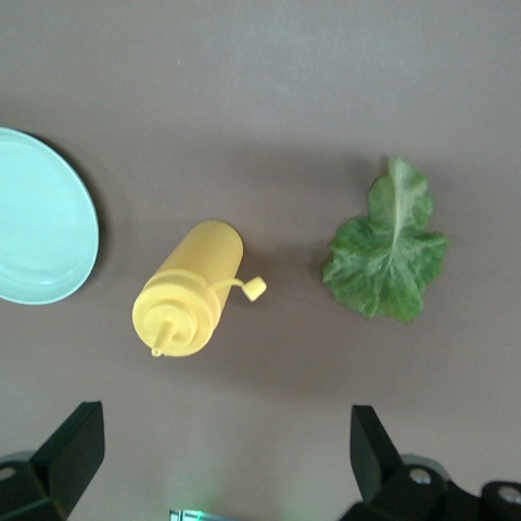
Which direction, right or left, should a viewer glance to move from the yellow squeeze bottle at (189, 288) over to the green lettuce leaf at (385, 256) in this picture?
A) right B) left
A)
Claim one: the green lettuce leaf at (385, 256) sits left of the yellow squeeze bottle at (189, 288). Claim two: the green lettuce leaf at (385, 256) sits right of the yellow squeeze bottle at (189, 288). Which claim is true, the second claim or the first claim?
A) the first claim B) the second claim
B)
